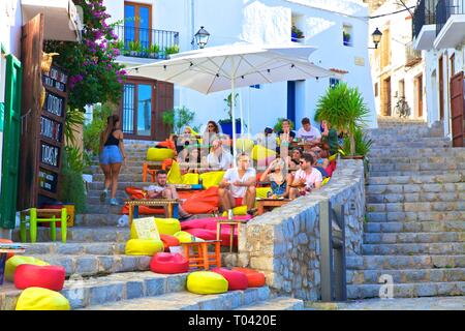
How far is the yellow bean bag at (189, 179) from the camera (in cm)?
1410.9
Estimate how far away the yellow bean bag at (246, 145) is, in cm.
1606.2
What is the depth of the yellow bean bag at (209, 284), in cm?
794.5
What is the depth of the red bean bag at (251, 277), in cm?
858.6
